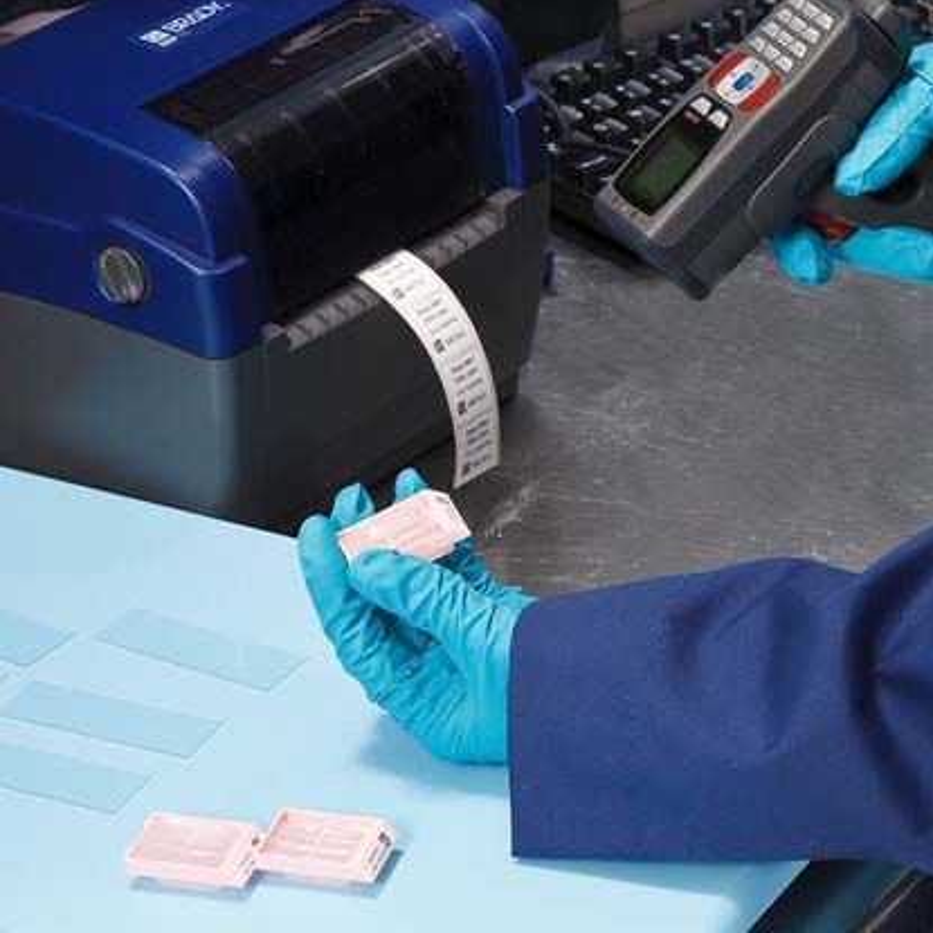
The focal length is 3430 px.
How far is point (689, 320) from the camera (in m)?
1.447
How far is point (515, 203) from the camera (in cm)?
134.2
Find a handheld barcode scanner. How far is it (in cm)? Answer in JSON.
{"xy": [799, 145], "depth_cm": 125.6}
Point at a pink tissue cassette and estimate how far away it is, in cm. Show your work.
Position in the image: (327, 846)
Edges: (261, 846), (392, 848)
Apparent size = √((392 - 261)² + (848 - 846)²) = 131 px
True size ≈ 4.1 cm
Depth = focal length × true size / apparent size = 3430 × 4.1 / 131 = 107.4 cm
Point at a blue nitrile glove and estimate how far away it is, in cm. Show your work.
Position in the image: (417, 630)
Edges: (331, 515), (504, 761)
Apparent size = √((504 - 331)² + (761 - 515)²) = 301 px
True size ≈ 9.7 cm
Depth = focal length × true size / apparent size = 3430 × 9.7 / 301 = 110.5 cm
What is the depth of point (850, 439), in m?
1.366
